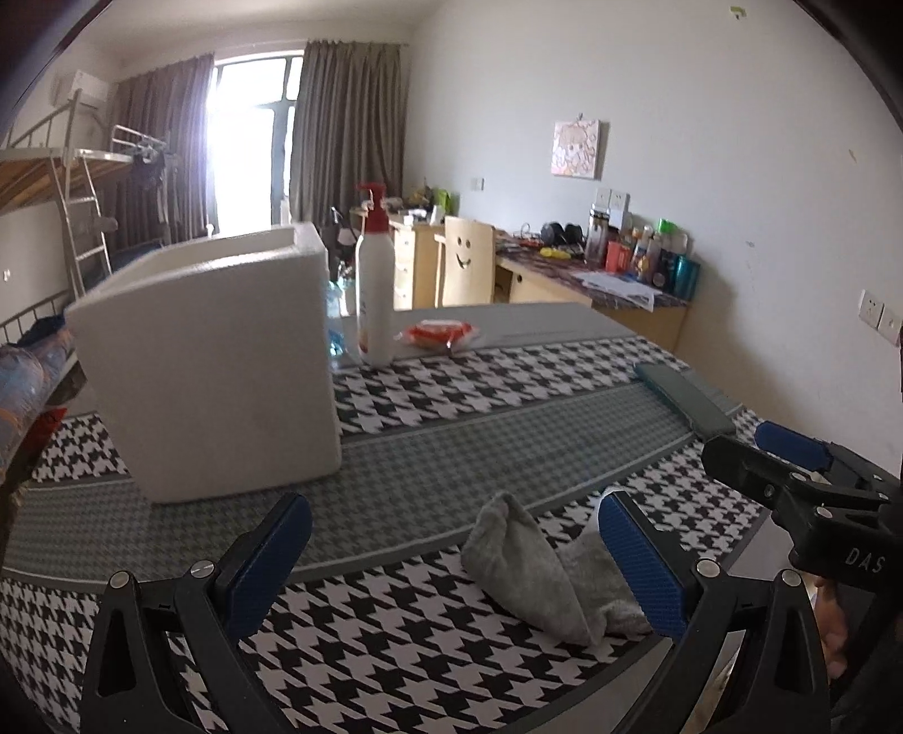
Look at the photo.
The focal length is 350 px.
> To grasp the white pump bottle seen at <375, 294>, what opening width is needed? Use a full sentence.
Edge to edge, the white pump bottle seen at <375, 294> spans 3.9 centimetres.
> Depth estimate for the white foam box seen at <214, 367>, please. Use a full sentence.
The distance between the lens and the white foam box seen at <214, 367> is 16.2 centimetres.
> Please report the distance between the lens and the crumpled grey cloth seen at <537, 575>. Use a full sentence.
The camera is separated from the crumpled grey cloth seen at <537, 575> by 17.2 centimetres.
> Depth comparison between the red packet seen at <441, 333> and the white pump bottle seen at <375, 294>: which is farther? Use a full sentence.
Ranking the red packet seen at <441, 333> and the white pump bottle seen at <375, 294> by depth, the farther comes out as the red packet.
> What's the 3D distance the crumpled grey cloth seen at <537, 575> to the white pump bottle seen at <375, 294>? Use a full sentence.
Measured in 3D, the distance from the crumpled grey cloth seen at <537, 575> to the white pump bottle seen at <375, 294> is 29.6 centimetres.
